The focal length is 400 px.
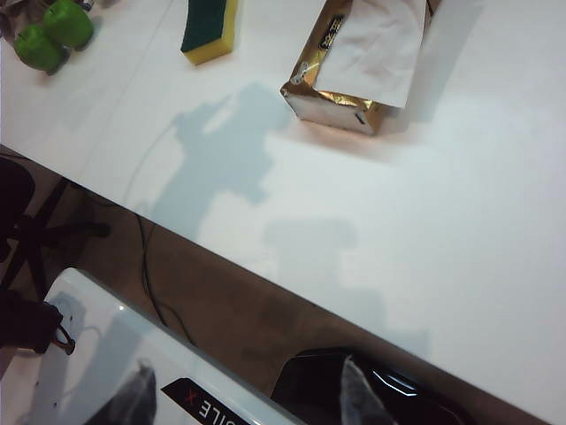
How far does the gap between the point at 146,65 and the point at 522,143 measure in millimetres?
555

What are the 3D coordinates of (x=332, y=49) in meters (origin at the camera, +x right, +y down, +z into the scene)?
(0.043, -0.154, 0.384)

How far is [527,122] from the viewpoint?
33.9cm

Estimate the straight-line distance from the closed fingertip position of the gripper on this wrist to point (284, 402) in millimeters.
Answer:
1012

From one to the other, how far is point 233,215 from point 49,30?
1.864 ft

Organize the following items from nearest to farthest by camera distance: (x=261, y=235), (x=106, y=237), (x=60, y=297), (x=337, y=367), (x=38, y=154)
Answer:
(x=261, y=235) < (x=60, y=297) < (x=38, y=154) < (x=337, y=367) < (x=106, y=237)

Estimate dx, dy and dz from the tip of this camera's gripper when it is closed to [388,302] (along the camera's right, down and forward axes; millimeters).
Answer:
(96, 41, 251)

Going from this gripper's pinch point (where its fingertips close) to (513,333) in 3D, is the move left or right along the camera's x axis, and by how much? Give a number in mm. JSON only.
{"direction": "right", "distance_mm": 174}

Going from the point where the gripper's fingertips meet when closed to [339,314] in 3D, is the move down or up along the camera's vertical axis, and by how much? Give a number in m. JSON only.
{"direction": "down", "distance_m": 0.057}

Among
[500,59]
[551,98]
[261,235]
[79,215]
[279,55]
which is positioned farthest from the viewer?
[79,215]

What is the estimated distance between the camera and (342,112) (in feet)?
1.264

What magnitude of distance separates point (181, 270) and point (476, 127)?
1.388 meters

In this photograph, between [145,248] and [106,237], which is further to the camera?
[106,237]

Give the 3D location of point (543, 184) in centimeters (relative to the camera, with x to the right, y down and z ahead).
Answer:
(20.1, -2.1, 31.8)

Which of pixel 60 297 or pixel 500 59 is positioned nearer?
pixel 500 59

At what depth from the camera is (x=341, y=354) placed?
1.053 metres

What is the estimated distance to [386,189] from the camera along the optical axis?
381mm

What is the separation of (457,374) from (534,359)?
5.4 centimetres

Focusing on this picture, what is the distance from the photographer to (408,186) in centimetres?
37.2

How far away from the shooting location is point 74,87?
0.745 meters

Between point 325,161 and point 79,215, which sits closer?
point 325,161

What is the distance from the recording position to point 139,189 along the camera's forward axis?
1.840 ft

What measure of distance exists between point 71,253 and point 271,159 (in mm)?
1852

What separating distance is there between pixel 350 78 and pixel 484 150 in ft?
0.439

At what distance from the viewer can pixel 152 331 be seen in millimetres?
489

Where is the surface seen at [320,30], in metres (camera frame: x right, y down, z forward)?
(0.032, -0.178, 0.399)

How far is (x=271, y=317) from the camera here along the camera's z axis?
4.334ft
